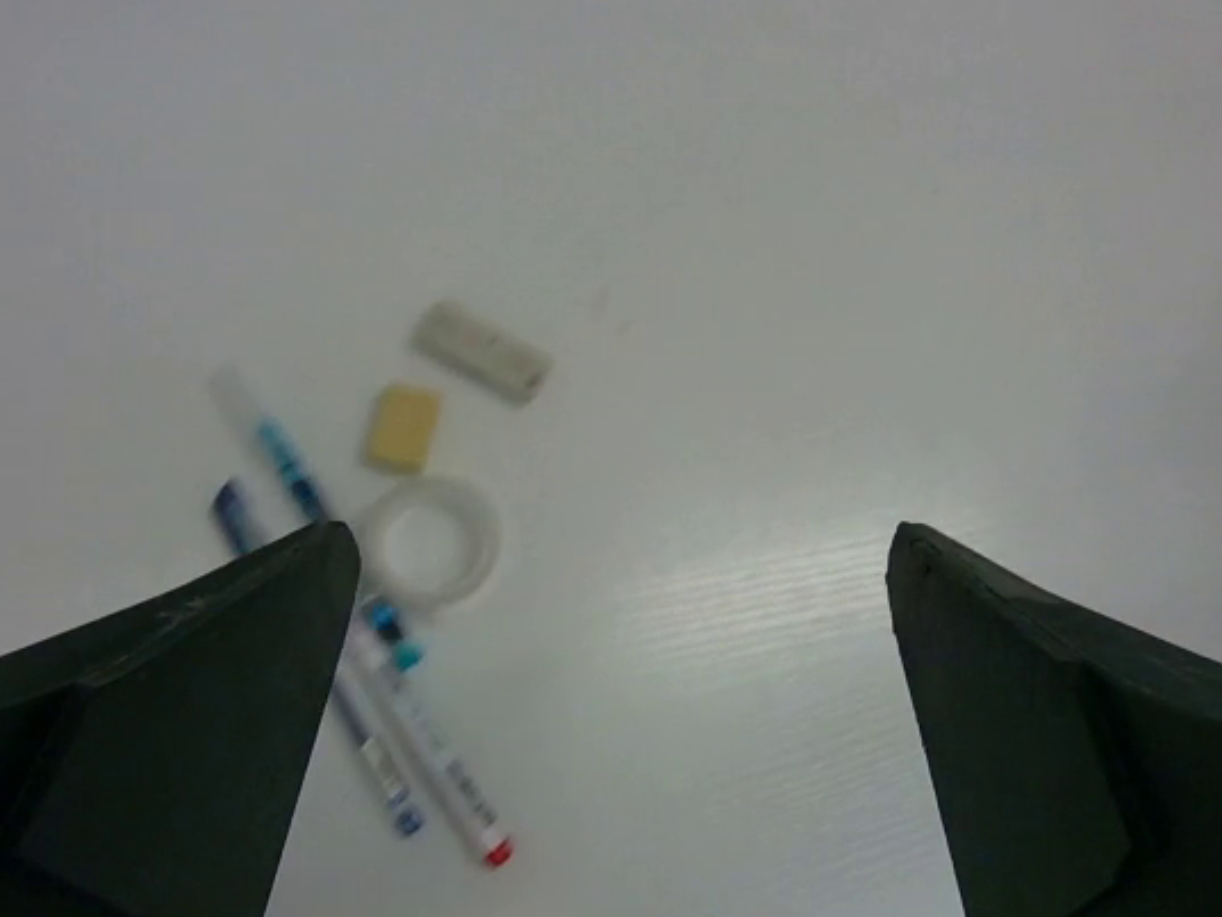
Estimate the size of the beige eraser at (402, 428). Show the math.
True size ≈ 3.3 cm
Edges: (393, 467), (413, 387)
Size in the image = √((413 - 393)² + (467 - 387)²) = 82 px
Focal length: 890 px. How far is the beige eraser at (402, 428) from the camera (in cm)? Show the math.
Depth = focal length × true size / size in the image = 890 × 3.3 / 82 = 35.8 cm
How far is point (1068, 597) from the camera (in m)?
0.396
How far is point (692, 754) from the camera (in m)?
0.350
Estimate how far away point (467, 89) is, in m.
0.406
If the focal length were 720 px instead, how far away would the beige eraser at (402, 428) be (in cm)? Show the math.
Depth = focal length × true size / size in the image = 720 × 3.3 / 82 = 29.0 cm
